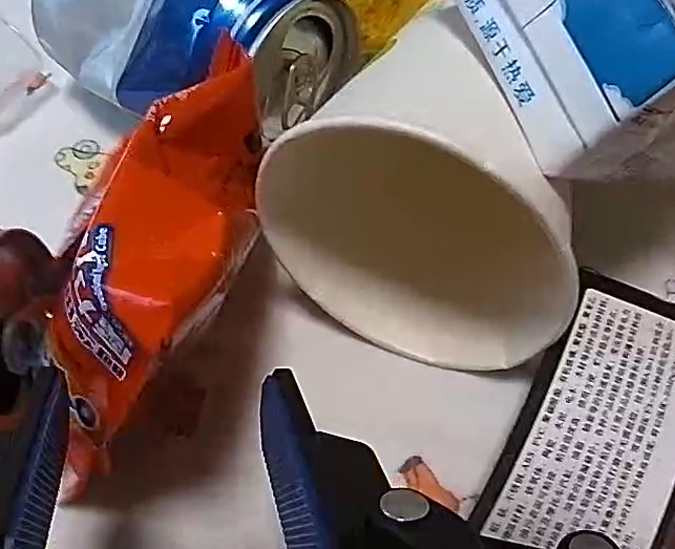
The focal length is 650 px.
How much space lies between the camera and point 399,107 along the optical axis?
12.0 cm

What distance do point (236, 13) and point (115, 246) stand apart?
75 millimetres

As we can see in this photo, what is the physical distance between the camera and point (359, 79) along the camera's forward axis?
0.14 metres

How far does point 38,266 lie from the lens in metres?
0.13

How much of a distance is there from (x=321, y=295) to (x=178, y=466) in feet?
0.18

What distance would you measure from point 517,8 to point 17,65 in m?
0.22

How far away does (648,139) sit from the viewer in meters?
0.12

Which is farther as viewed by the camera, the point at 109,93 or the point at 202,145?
the point at 109,93

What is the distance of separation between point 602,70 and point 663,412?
7.3cm

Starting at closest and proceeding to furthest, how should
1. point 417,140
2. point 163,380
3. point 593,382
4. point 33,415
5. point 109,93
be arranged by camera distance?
point 33,415 < point 417,140 < point 593,382 < point 163,380 < point 109,93

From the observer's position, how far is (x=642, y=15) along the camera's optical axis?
0.329ft

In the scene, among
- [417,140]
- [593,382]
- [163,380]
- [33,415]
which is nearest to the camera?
[33,415]

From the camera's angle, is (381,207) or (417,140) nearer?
(417,140)

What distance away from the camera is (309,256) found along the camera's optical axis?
15.6cm

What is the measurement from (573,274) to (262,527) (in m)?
0.09

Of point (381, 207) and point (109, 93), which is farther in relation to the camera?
point (109, 93)

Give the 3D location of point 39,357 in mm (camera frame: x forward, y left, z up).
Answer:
(127, 63, -19)

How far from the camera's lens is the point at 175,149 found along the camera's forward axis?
14.2 centimetres

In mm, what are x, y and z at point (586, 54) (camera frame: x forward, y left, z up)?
(111, -49, 39)

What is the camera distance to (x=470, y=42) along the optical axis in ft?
0.45

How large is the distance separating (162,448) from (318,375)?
4.4 centimetres

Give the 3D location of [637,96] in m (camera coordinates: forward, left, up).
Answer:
(0.104, -0.056, 0.030)

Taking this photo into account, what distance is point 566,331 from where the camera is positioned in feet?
0.48
